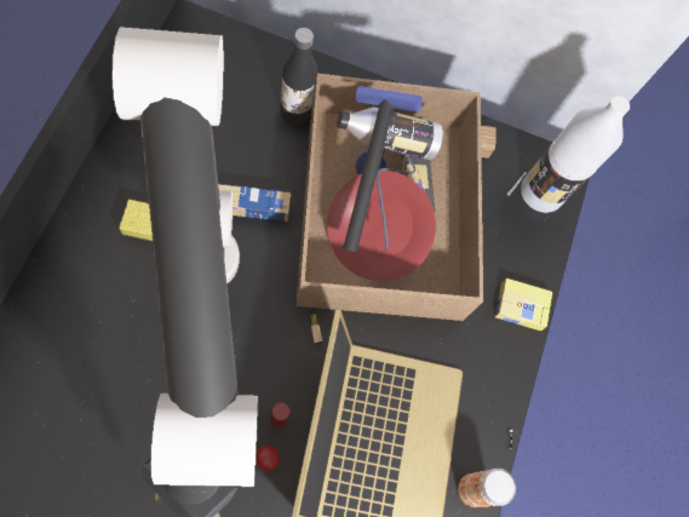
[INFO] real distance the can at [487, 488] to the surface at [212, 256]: 0.61 meters.
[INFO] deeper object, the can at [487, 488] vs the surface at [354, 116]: The surface at [354, 116].
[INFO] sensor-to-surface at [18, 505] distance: 1.09 meters.
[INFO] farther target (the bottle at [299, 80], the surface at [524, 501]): The surface at [524, 501].
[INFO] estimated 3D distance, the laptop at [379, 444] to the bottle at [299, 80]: 0.63 meters.
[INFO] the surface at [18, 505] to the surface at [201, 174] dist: 0.71 meters.
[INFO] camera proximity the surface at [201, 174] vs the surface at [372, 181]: The surface at [201, 174].
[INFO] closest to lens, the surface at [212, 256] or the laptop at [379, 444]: The surface at [212, 256].
